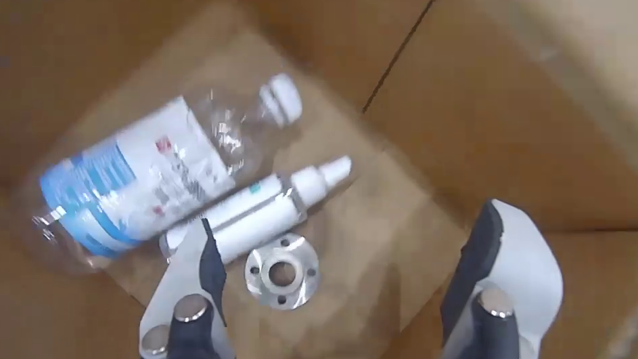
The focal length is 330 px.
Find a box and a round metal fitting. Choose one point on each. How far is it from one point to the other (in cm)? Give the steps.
Box: pixel (577, 49), depth: about 11.0 cm
Round metal fitting: pixel (283, 273), depth: about 24.3 cm
Difference across the image: about 16.4 cm
Depth difference = 24.3 - 11.0 = 13.3 cm
Total distance = sqrt(difference across the image^2 + depth difference^2) = sqrt(16.4^2 + 13.3^2) = 21.1 cm
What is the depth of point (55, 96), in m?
0.202
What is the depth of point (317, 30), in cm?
20.8
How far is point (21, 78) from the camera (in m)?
0.174
